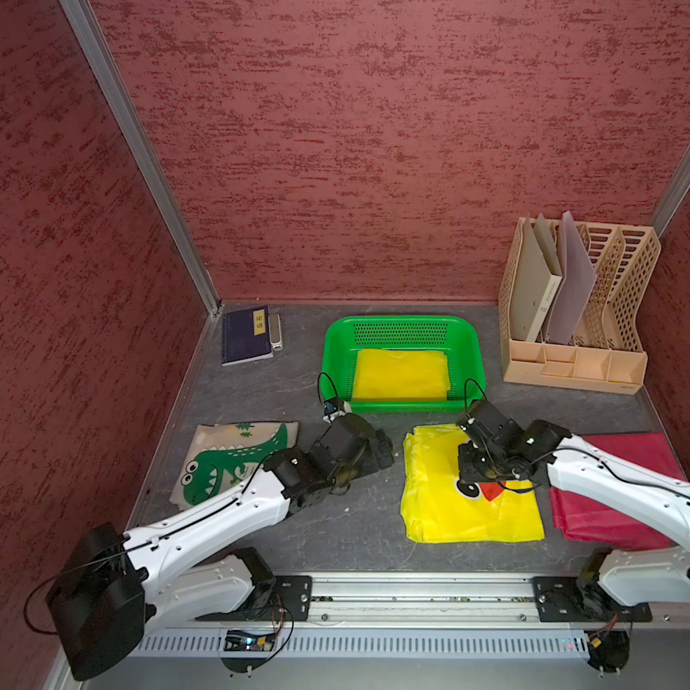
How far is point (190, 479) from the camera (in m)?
0.85
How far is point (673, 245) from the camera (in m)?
1.01
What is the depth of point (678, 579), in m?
0.50
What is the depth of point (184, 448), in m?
0.93
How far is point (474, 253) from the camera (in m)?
1.13
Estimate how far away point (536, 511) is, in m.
0.84
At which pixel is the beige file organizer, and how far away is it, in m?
(572, 296), 1.015 m
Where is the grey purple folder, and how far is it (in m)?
(580, 270), 0.951 m
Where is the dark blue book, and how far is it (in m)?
(245, 337), 1.135 m
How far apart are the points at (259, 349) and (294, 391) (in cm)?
16.6
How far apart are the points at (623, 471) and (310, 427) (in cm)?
67.9
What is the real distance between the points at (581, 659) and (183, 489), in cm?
79.2
